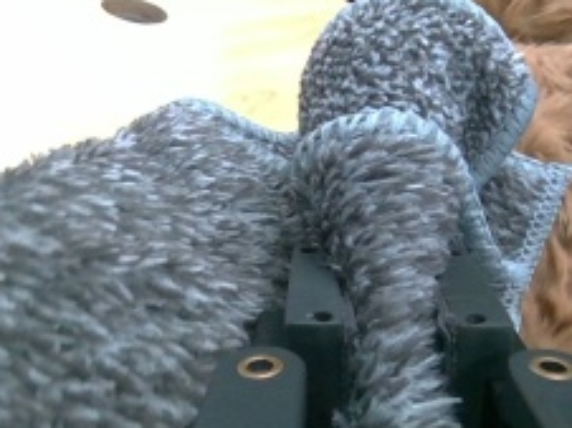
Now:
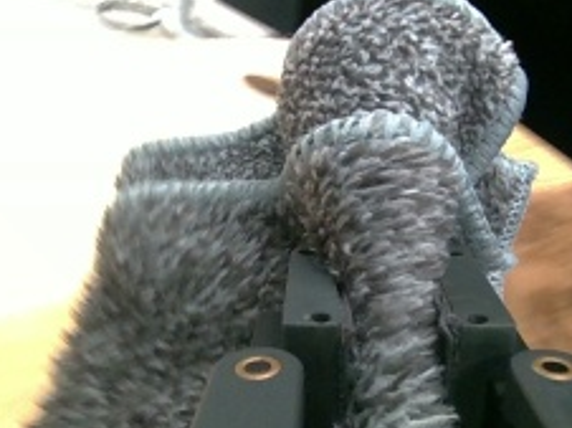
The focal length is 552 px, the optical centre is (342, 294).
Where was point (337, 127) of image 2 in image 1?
moved
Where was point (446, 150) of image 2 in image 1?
moved
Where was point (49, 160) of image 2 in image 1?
out of view
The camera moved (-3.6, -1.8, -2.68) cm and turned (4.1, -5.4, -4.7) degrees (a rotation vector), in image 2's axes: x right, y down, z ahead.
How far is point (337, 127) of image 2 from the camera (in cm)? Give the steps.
Same point in image 1: it moved, so can't triangulate
Depth by eye: about 10.7 cm
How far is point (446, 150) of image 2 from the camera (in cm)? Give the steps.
Same point in image 1: it moved, so can't triangulate
Depth by eye: about 10.6 cm
